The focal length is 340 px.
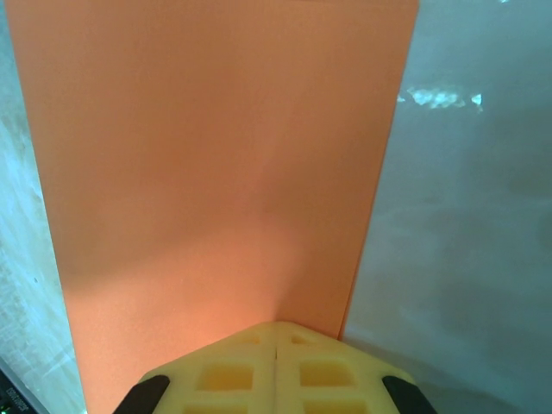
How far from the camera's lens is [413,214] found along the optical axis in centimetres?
6.1

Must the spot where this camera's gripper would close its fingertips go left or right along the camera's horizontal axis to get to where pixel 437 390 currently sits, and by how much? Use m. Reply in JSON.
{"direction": "right", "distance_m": 0.033}

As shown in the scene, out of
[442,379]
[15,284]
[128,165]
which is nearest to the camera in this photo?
[442,379]

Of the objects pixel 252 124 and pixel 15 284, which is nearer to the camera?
pixel 252 124

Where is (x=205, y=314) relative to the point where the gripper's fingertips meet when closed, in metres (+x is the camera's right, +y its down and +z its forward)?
(-0.022, -0.004, 0.009)

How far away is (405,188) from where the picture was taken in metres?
0.061

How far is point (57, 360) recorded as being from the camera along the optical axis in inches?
9.37

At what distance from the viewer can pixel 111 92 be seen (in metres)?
0.095

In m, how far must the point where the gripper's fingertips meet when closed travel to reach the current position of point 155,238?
0.048

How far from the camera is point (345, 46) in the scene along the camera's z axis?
5.8cm

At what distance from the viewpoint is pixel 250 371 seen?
0.070 meters

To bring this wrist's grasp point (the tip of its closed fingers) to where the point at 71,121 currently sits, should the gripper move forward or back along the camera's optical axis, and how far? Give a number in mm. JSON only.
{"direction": "forward", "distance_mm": 18}

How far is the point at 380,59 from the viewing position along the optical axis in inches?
2.19

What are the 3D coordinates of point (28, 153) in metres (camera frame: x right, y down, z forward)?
(-0.112, -0.026, 0.152)

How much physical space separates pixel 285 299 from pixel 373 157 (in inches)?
1.63

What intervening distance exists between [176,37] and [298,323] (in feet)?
0.239

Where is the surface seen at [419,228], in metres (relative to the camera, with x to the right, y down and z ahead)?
(0.026, 0.003, 0.062)

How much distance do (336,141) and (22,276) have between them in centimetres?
24.4

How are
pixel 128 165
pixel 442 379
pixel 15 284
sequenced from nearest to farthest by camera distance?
pixel 442 379
pixel 128 165
pixel 15 284

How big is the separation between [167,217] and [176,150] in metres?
0.021

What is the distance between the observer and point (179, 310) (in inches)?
4.29

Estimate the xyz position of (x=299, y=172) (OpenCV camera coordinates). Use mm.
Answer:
(5, -8, 70)

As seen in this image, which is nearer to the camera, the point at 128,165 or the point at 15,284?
the point at 128,165

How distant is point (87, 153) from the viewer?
11.1 centimetres

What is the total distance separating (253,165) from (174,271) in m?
0.048

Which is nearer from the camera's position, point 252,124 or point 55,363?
point 252,124
